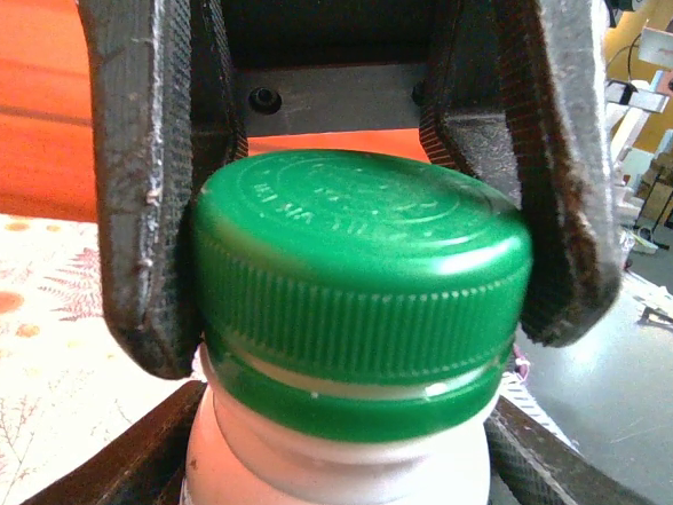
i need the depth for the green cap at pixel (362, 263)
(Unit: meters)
Somewhere near 0.048 meters.
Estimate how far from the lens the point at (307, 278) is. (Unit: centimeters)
4.9 centimeters from the camera.
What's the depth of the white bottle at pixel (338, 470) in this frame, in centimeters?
About 6.0 centimeters.
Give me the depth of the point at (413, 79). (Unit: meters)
The camera is 0.107 meters from the point at (413, 79).
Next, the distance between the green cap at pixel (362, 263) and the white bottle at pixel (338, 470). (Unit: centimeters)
They're about 3.0 centimeters apart.
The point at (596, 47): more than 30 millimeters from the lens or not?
yes
